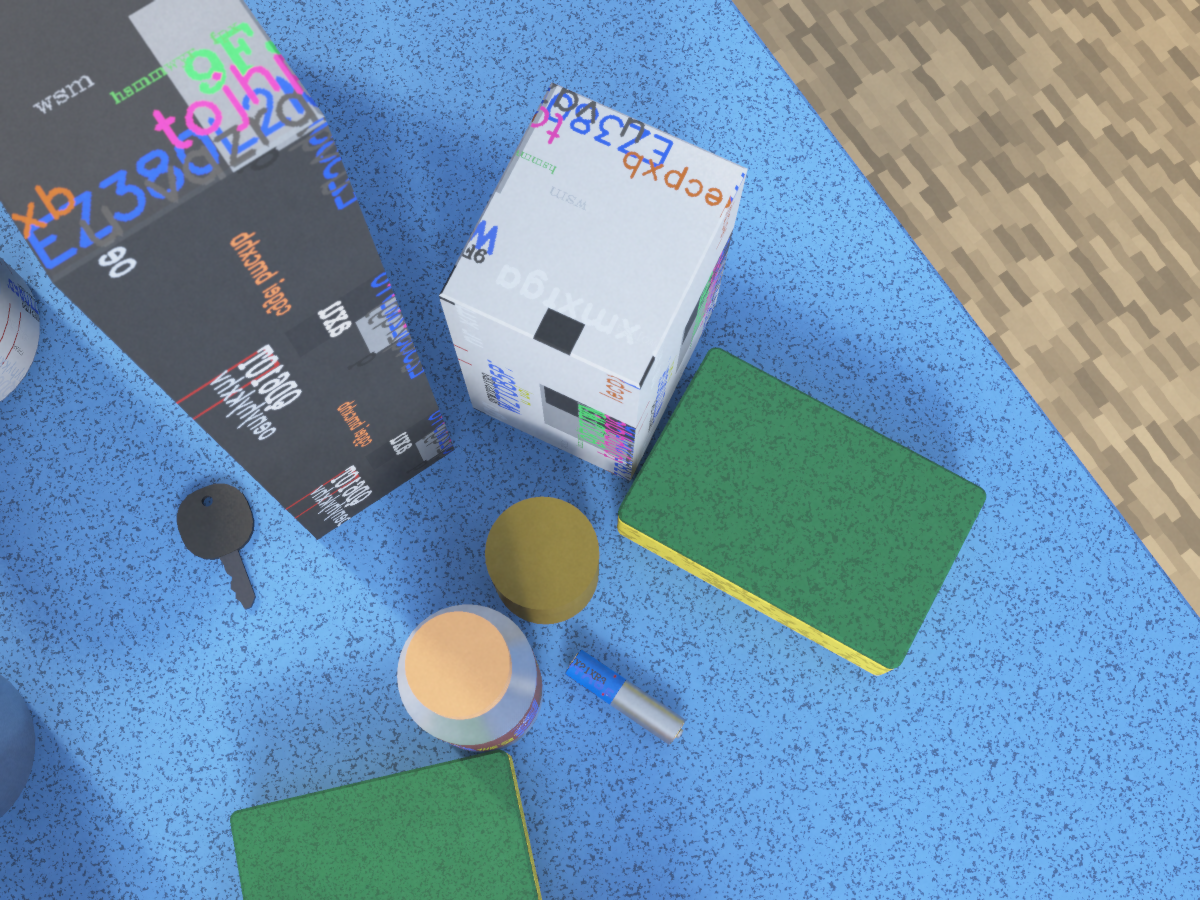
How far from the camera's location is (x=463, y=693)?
0.435m

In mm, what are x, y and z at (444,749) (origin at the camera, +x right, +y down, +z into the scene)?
(-54, 104, 533)

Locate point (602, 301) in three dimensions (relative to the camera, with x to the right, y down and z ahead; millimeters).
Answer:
(1, -42, 437)

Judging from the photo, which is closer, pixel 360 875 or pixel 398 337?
pixel 398 337

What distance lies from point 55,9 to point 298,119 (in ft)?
0.173

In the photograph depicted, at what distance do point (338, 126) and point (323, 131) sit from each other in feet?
0.995

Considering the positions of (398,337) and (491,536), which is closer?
(398,337)

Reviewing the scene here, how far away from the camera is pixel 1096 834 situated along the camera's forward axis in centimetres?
52.7

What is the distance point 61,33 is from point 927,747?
0.373 metres

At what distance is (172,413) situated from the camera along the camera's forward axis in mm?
561

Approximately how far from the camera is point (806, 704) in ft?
1.762

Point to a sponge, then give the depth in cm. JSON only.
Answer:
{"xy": [800, 512], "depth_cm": 52.0}

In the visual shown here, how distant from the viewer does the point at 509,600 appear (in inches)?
19.94

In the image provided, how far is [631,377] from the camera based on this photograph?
1.415 feet

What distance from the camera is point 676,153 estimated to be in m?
0.447

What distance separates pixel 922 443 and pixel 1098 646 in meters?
0.095

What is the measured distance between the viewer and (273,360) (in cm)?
37.8

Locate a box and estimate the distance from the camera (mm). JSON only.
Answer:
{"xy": [215, 240], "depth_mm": 305}

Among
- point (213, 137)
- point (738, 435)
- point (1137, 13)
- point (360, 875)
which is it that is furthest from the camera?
point (1137, 13)
